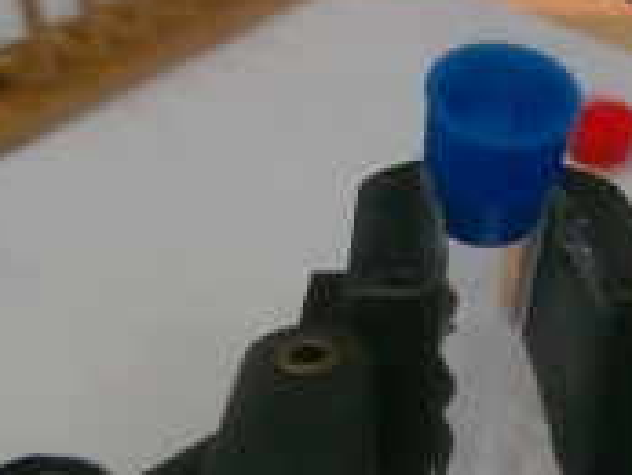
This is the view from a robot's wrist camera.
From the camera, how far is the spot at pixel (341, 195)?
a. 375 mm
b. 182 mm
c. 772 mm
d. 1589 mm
a
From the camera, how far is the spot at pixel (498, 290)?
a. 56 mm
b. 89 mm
b
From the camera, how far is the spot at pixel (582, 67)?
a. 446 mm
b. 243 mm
a
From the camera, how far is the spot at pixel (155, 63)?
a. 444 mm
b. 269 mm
a
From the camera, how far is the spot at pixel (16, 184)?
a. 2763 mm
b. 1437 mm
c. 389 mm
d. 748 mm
c
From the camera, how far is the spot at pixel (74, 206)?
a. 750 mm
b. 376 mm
b
